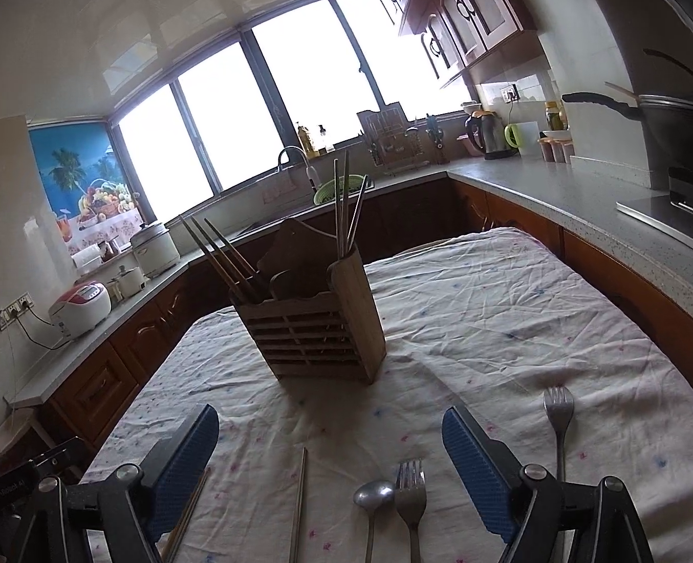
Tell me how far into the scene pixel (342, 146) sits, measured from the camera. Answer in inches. Around 75.9 in.
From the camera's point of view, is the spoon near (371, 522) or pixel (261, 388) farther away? The farther one is pixel (261, 388).
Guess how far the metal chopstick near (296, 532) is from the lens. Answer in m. Its depth is about 0.188 m.
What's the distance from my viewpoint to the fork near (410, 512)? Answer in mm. I'd estimate 174 mm.
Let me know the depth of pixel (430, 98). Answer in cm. About 186.0 cm from the camera.
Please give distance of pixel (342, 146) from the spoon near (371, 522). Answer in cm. Best guess: 204.3 cm.
